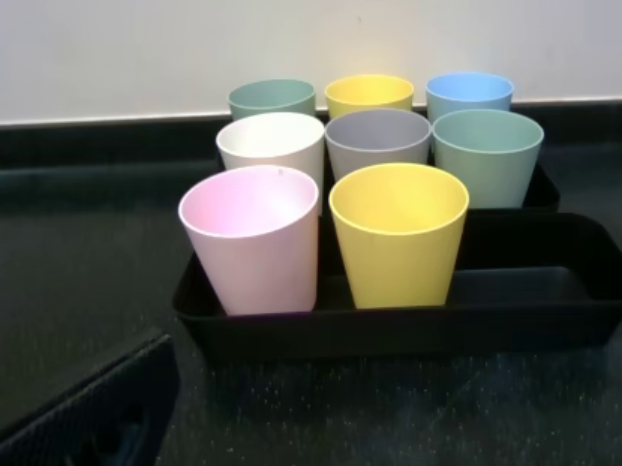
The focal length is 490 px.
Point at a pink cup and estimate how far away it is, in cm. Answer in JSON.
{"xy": [254, 241], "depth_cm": 24.0}
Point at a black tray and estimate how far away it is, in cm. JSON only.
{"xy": [543, 316], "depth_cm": 26.4}
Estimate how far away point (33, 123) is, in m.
0.507
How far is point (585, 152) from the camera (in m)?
0.515
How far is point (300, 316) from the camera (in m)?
0.256
